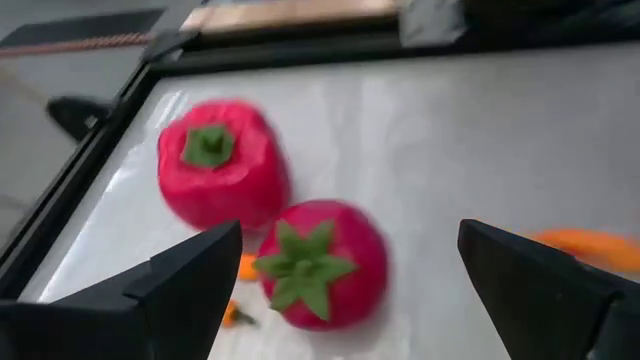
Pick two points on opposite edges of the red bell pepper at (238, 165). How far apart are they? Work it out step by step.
Actual span ≈ 6.8 cm
Endpoints: (158, 165), (284, 165)
Span in pixels = 284 - 158 = 126 px
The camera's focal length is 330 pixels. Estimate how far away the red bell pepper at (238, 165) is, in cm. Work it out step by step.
Distance = focal length × actual span / span in pixels = 330 × 6.8 / 126 = 17.8 cm
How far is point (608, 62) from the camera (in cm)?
26.3
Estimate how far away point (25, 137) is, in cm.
183.5
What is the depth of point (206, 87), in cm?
33.5
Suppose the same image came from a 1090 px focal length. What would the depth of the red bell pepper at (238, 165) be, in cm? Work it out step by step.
Distance = focal length × actual span / span in pixels = 1090 × 6.8 / 126 = 58.8 cm
